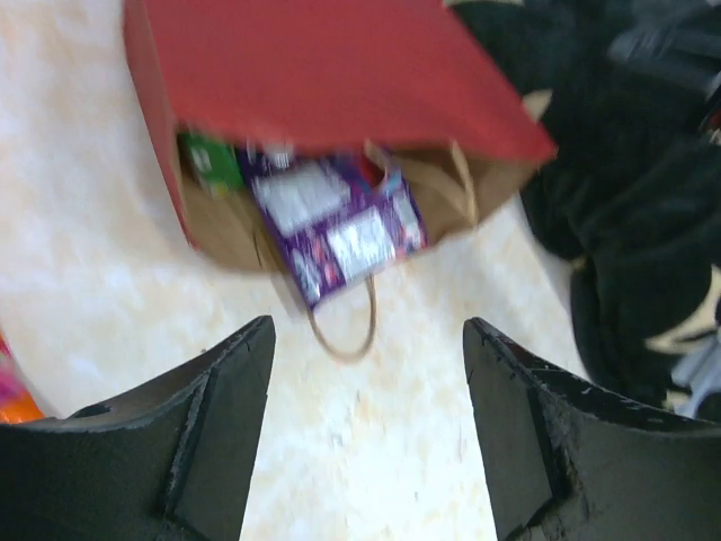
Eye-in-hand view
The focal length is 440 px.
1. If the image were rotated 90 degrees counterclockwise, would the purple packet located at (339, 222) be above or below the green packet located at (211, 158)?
above
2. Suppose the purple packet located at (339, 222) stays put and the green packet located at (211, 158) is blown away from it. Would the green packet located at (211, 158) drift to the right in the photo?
no
